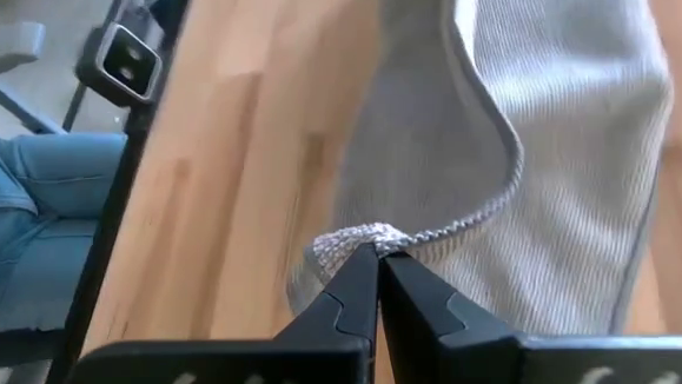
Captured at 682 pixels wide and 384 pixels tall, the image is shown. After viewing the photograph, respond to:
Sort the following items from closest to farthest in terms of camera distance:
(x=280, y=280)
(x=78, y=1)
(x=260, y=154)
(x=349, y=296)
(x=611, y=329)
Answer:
(x=349, y=296) → (x=611, y=329) → (x=280, y=280) → (x=260, y=154) → (x=78, y=1)

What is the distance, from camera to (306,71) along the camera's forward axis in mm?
258

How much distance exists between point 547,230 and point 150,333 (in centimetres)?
21.9

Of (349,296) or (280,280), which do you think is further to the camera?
(280,280)

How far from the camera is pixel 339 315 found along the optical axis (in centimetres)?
6.7

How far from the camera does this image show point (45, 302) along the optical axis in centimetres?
51.0

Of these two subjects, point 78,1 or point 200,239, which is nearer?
point 200,239

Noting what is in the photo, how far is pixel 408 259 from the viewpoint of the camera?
0.308 feet

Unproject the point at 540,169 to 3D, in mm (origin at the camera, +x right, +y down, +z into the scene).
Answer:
(97, -11, 188)

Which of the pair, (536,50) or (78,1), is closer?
(536,50)

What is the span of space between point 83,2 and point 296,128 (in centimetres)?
175.4

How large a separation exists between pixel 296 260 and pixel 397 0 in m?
0.18

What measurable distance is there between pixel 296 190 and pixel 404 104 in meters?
0.08

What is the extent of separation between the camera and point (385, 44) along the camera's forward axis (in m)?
0.24

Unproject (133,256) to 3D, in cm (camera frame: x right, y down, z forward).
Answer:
(-13.2, 4.1, 24.6)

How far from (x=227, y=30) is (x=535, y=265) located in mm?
271

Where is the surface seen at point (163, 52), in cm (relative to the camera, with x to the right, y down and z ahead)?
(-13.9, -10.9, 30.4)

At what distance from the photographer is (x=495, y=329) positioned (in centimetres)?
6.2

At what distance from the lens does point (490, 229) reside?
7.12 inches

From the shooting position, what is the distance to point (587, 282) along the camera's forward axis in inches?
6.55

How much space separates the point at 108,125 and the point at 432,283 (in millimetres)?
1405

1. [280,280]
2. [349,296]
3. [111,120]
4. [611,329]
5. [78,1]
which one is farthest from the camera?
[78,1]

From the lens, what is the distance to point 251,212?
9.00 inches
